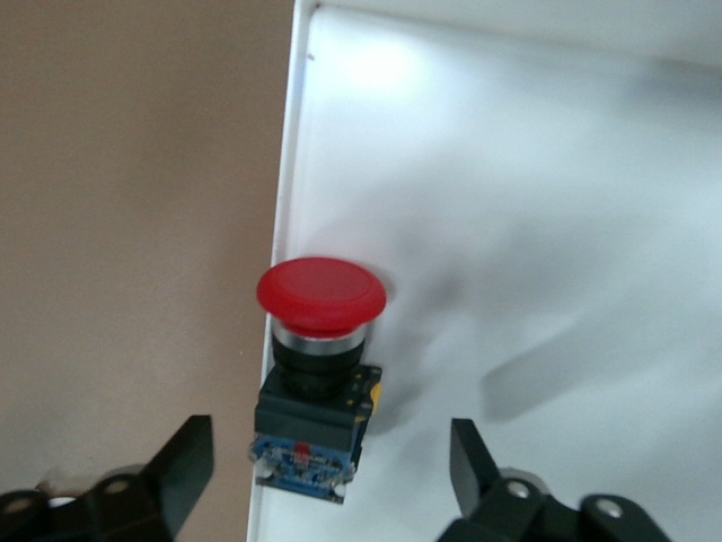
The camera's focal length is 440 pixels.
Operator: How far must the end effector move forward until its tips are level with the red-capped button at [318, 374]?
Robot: Roughly 1.2 inches ahead of the tips.
